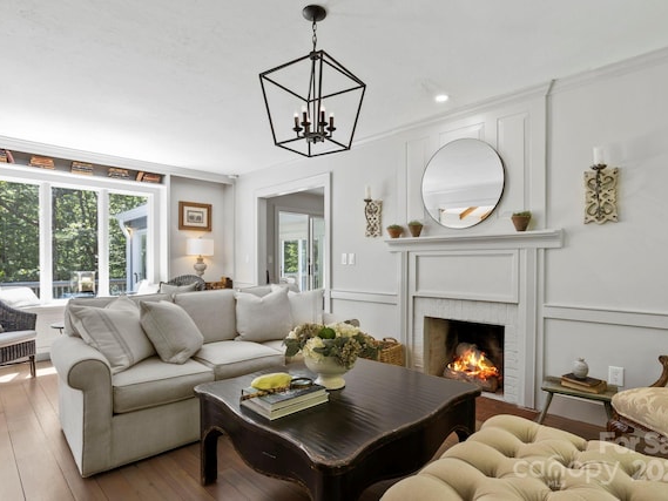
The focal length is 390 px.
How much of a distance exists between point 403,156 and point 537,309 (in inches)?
71.3

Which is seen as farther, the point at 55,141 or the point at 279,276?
the point at 279,276

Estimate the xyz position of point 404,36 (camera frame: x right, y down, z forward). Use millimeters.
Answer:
(409, -1235, 2268)

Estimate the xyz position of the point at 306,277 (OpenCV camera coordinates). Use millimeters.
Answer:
(-461, 468, 6848)

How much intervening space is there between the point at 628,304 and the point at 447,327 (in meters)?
1.56

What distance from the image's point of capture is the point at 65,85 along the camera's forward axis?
2912mm

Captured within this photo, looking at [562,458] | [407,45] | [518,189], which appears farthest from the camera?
[518,189]

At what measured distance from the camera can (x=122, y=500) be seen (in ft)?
6.21

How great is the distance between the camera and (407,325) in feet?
12.0

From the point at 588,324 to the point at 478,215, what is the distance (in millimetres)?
1119

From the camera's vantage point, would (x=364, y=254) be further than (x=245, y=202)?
No

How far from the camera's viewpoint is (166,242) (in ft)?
18.1

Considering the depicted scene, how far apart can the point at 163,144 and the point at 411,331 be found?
334 centimetres

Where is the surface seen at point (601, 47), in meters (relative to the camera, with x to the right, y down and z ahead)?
(1.63, -1.23, 2.35)

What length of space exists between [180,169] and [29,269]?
2114 mm

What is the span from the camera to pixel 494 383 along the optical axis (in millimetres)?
3297

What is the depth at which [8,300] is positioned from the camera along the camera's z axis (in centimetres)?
421

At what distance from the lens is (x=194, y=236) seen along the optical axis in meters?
5.81

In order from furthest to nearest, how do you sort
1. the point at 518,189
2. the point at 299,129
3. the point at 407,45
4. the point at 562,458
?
the point at 518,189 → the point at 407,45 → the point at 299,129 → the point at 562,458

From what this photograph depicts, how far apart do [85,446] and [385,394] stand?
5.13 feet

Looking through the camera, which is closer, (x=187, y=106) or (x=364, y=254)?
(x=187, y=106)

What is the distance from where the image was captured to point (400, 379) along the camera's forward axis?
2160 mm

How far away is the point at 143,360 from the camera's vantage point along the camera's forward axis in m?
2.59
